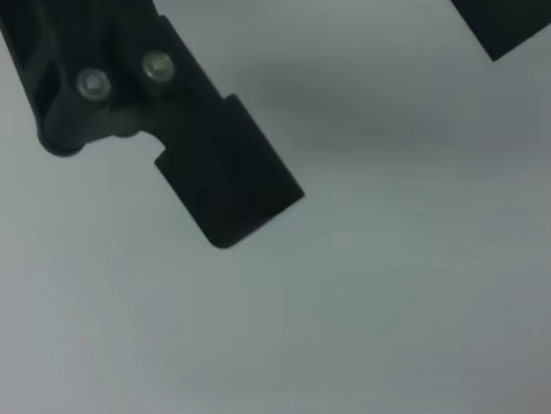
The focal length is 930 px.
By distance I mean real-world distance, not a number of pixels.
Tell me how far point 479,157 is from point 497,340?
0.052 meters

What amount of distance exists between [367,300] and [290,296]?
0.020 meters

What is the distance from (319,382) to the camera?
22.8 centimetres

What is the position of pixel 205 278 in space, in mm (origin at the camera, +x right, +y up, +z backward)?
(-18, -18, -240)

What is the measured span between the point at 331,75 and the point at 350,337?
0.257 ft

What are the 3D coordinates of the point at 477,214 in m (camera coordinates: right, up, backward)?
(0.053, -0.002, -0.250)

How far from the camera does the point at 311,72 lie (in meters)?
0.269

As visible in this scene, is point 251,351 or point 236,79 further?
point 236,79

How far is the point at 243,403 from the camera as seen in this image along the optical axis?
226 millimetres

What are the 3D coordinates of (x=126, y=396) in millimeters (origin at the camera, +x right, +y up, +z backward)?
(-36, -46, -226)

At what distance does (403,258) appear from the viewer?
243 millimetres

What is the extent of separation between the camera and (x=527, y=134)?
10.28 inches

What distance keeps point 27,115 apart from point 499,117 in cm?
13.2

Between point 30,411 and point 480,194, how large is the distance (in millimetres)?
128

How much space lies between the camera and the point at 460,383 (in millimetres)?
229

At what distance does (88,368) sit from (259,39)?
0.353 feet

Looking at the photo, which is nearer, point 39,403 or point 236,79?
point 39,403

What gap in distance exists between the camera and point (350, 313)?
236 millimetres

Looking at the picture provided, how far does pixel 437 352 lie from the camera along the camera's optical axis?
232mm

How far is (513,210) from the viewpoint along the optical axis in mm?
250
